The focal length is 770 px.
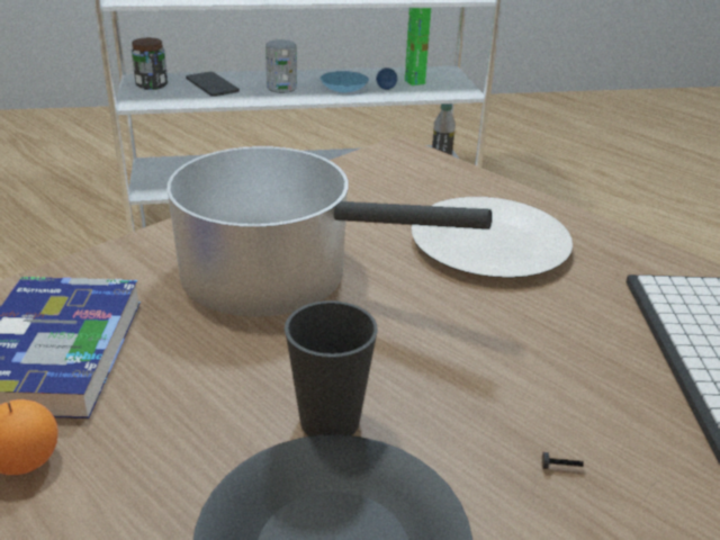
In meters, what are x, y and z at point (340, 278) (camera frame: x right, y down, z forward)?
(-0.023, 0.010, 0.900)

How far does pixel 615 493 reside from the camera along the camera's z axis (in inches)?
25.37

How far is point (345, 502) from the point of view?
0.62 m

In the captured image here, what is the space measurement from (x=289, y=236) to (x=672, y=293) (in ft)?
1.44

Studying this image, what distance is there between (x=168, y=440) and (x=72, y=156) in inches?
85.02

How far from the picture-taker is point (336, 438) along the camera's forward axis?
0.66 meters

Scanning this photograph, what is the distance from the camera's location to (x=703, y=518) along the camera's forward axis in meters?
0.62

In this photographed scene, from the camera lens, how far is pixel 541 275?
3.056 ft

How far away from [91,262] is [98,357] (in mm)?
229

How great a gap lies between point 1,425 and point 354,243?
1.602ft

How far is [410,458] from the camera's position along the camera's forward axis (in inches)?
25.12

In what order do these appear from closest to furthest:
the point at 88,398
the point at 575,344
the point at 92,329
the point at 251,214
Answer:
the point at 88,398 → the point at 92,329 → the point at 575,344 → the point at 251,214

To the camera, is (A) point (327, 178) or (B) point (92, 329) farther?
(A) point (327, 178)

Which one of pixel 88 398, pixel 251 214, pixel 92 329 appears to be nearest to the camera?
pixel 88 398

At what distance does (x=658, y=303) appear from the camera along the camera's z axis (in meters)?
0.86

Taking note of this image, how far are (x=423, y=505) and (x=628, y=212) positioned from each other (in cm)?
198.4

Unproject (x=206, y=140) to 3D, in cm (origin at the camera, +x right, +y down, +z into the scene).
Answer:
(-55.2, -46.7, 276.9)

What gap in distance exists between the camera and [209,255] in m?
0.81

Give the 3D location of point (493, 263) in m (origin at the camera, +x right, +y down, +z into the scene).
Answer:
(0.163, -0.008, 0.942)

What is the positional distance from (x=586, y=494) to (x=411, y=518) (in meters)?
0.15

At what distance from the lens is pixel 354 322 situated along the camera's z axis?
0.68 meters

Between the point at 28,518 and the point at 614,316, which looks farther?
the point at 614,316

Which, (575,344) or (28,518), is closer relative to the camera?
(28,518)
